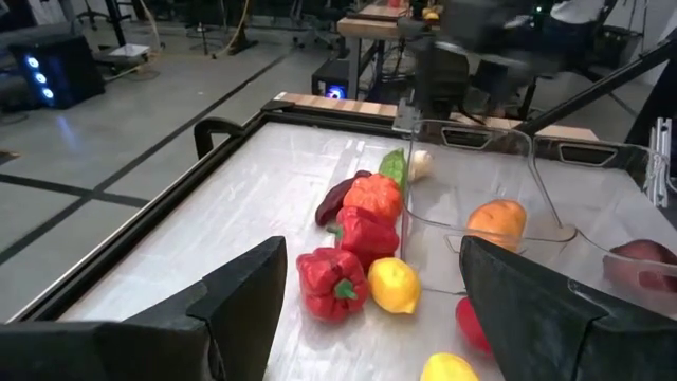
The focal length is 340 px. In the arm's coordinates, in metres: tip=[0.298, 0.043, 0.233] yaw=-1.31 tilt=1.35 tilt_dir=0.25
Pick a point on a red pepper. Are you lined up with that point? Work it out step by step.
Red pepper: at (334, 286)
Going straight down, the gripper lands: below the picture
Error right in the picture ≈ -0.008 m
Error up in the picture ≈ 0.154 m
Picture right, in the arm's axes = (cos(yaw), sin(yaw)) = (cos(-1.31), sin(-1.31)) = (0.258, -0.966)
Picture up, in the arm's axes = (-sin(yaw), cos(yaw)) = (0.966, 0.258)
Move = error right × picture right + error up × picture up = -0.008 × (0.258, -0.966) + 0.154 × (0.966, 0.258) = (0.147, 0.047) m
New position = tip + move = (0.298, 0.043) + (0.147, 0.047) = (0.445, 0.090) m
Length of the move = √(0.147² + 0.047²) = 0.154 m
Lined up (within 0.02 m)? 0.154 ≥ 0.02, so no
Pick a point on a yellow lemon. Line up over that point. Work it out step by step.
Yellow lemon: at (394, 278)
Going straight down, the gripper lands: below the picture
Error right in the picture ≈ 0.052 m
Error up in the picture ≈ 0.168 m
Picture right, in the arm's axes = (cos(yaw), sin(yaw)) = (cos(-1.31), sin(-1.31)) = (0.258, -0.966)
Picture up, in the arm's axes = (-sin(yaw), cos(yaw)) = (0.966, 0.258)
Move = error right × picture right + error up × picture up = 0.052 × (0.258, -0.966) + 0.168 × (0.966, 0.258) = (0.176, -0.007) m
New position = tip + move = (0.298, 0.043) + (0.176, -0.007) = (0.474, 0.036) m
Length of the move = √(0.176² + (-0.007)²) = 0.176 m
Lined up before the move (within 0.02 m)? 0.176 ≥ 0.02, so no
